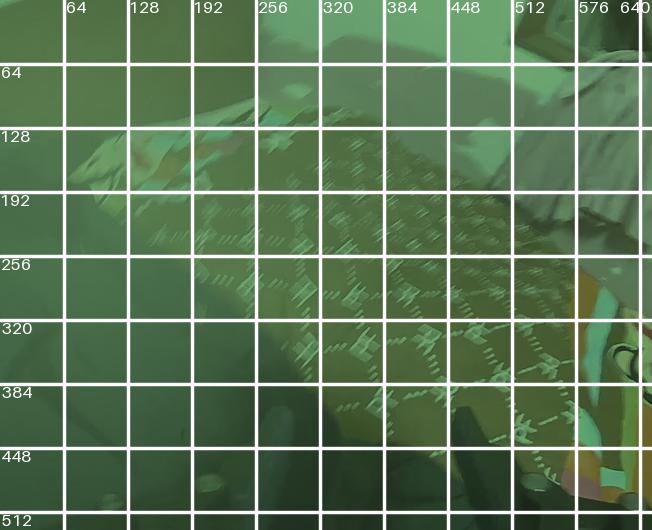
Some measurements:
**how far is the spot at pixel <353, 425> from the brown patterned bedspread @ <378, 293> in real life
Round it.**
Around 18cm

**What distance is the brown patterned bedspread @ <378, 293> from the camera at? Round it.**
Around 44cm

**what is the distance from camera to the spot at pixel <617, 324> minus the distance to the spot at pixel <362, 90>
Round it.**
Around -45cm

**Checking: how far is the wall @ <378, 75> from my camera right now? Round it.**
Around 97cm

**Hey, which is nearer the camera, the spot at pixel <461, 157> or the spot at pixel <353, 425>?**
The spot at pixel <353, 425>

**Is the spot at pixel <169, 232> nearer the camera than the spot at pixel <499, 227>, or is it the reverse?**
The spot at pixel <169, 232>

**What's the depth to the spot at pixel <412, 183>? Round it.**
Around 76cm

